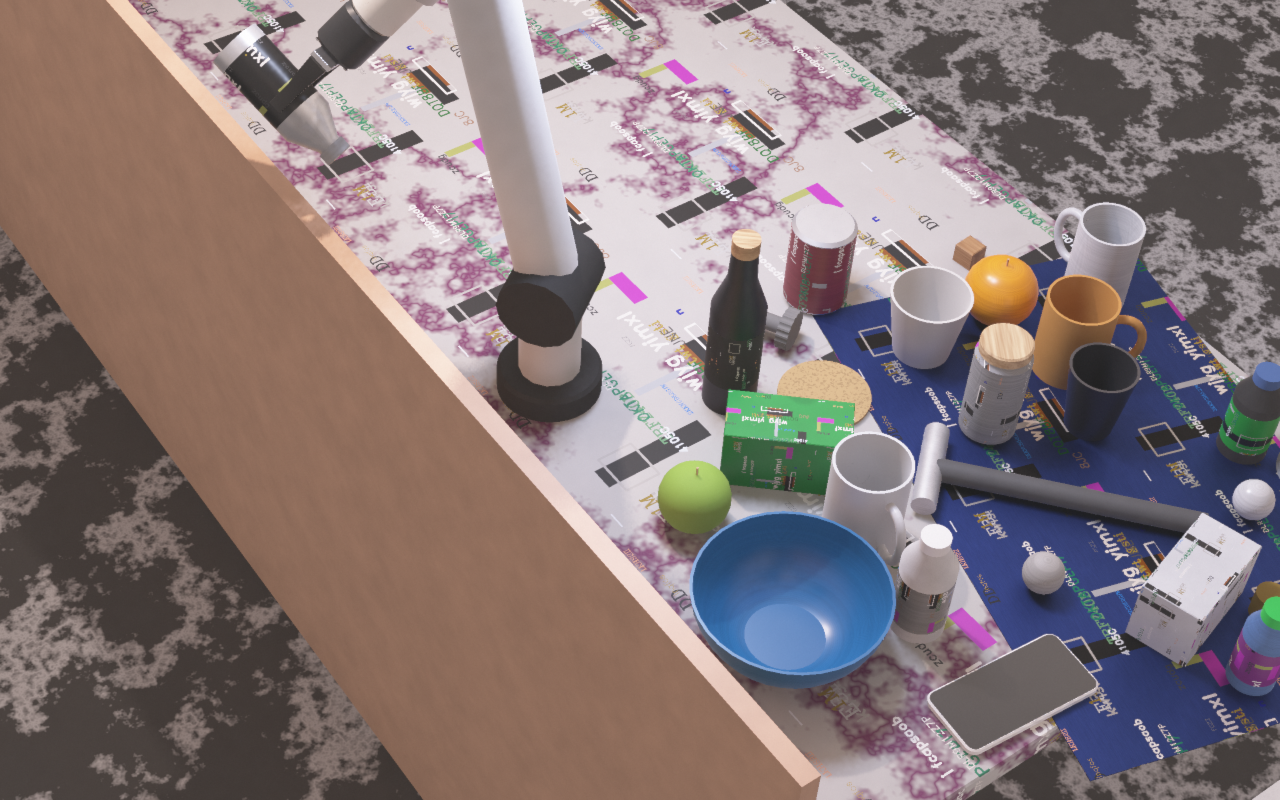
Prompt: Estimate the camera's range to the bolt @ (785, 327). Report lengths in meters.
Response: 2.21 metres

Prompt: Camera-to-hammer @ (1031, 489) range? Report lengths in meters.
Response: 2.09 metres

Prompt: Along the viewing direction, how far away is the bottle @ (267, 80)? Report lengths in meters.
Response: 1.98 metres

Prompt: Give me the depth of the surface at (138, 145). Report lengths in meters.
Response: 2.40 metres

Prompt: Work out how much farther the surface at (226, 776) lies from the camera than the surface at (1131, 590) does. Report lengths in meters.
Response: 0.52 metres

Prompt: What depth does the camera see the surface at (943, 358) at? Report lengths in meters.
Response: 2.23 metres

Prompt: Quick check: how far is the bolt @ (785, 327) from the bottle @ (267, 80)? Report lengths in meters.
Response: 0.62 metres

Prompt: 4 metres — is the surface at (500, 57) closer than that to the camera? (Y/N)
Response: Y

